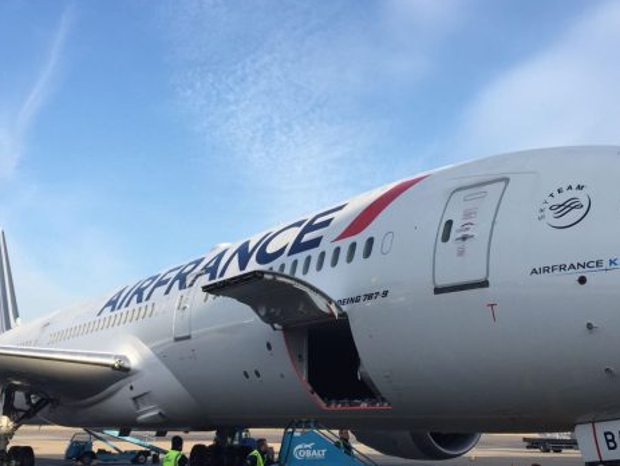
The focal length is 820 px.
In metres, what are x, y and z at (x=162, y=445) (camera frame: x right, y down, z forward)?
(-8.56, 12.34, 47.33)

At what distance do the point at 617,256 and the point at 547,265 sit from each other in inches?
27.8

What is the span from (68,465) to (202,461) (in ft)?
26.4

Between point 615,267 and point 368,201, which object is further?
point 368,201

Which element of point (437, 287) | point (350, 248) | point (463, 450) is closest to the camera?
point (437, 287)

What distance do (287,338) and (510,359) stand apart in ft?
12.3

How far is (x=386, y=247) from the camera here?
1029cm

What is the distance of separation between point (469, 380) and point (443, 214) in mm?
1997

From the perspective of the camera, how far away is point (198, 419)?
1501 centimetres

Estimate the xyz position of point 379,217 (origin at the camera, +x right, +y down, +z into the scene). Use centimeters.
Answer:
(92, -20, 1086)

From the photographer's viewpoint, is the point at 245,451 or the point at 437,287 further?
the point at 245,451

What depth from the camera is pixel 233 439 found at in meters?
21.5

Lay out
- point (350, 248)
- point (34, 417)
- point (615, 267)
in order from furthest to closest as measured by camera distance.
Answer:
point (34, 417)
point (350, 248)
point (615, 267)

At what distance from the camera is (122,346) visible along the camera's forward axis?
1678 cm

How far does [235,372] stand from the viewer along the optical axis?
1287 cm

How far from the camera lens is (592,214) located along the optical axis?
329 inches

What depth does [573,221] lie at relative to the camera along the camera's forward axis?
27.6 feet

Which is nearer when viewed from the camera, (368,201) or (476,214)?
(476,214)

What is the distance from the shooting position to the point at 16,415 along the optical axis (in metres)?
19.1

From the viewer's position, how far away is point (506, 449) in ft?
141

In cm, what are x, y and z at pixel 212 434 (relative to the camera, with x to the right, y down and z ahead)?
(-713, 1470, 5944)

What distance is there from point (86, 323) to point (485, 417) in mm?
12880

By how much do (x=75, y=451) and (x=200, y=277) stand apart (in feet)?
53.2
